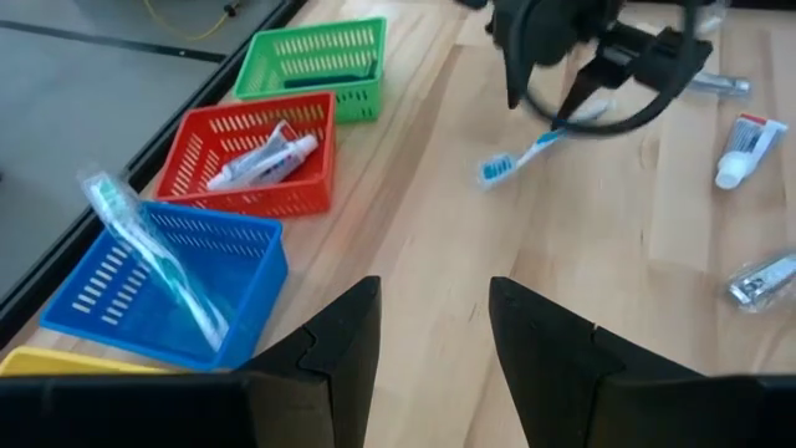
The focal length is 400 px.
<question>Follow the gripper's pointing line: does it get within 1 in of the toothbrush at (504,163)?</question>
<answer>No.</answer>
